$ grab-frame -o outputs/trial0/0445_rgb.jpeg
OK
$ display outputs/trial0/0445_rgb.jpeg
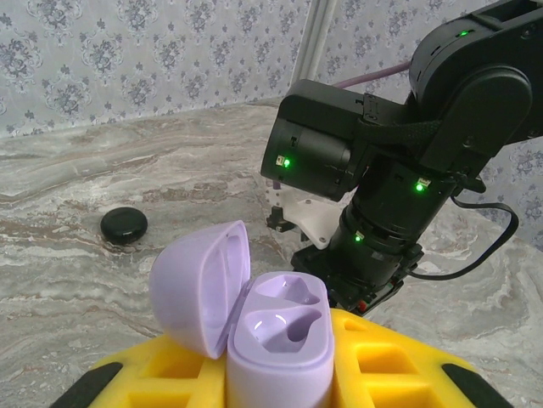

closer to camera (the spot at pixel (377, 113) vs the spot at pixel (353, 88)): spot at pixel (377, 113)
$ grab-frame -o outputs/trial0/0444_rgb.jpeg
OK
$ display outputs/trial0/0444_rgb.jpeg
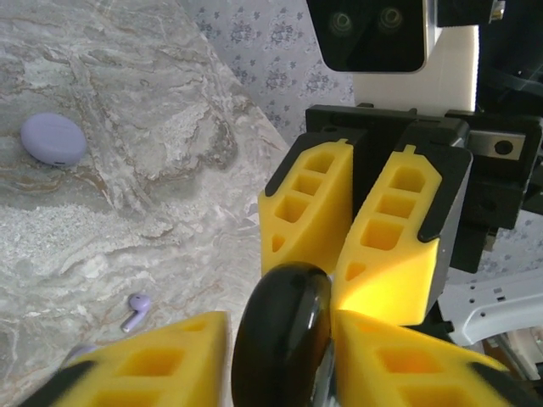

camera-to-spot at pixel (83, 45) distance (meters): 0.384
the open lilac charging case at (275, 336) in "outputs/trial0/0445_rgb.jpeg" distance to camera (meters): 0.073
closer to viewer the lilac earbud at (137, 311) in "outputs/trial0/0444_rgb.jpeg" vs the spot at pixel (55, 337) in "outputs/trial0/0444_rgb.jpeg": spot at pixel (55, 337) in "outputs/trial0/0444_rgb.jpeg"
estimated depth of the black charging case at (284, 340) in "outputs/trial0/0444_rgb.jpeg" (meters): 0.075
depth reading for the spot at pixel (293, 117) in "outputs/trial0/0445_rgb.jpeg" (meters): 0.209
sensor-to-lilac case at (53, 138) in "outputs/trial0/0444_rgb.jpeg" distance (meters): 0.284
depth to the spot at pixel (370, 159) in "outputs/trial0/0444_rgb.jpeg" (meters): 0.149
